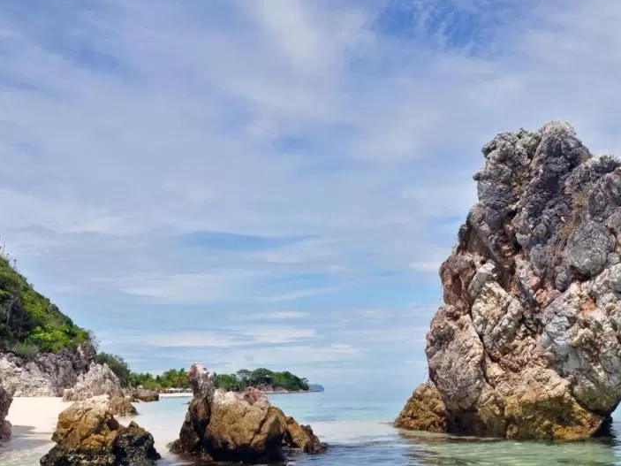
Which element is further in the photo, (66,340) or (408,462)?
(66,340)

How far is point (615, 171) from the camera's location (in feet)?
67.3

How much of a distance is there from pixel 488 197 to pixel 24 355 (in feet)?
143

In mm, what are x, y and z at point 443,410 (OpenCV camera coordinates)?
(5127, 6817, 24861)

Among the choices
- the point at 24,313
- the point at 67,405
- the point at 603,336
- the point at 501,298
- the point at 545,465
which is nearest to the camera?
the point at 545,465

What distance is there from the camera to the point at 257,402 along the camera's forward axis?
17746 mm

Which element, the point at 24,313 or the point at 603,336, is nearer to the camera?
the point at 603,336

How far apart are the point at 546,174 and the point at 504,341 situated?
6.05 meters

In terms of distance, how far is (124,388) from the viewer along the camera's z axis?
72122mm

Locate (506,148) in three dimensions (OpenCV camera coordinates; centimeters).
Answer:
(733, -313, 2438)

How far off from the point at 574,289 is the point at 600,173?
160 inches

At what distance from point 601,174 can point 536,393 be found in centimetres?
749

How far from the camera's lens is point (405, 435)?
2313 cm

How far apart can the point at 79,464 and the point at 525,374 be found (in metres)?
13.5

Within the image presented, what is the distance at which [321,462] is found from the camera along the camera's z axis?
653 inches

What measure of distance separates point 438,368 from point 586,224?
755cm

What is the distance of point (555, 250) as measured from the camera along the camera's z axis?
857 inches

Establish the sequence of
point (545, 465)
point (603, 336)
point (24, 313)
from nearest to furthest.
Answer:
1. point (545, 465)
2. point (603, 336)
3. point (24, 313)

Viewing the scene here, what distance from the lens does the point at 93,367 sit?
5349 cm

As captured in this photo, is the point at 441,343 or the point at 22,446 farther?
the point at 441,343

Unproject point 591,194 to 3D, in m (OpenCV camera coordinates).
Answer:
(9.15, -1.27, 21.00)

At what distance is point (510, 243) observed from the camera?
23.9 m

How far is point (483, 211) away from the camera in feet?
79.2
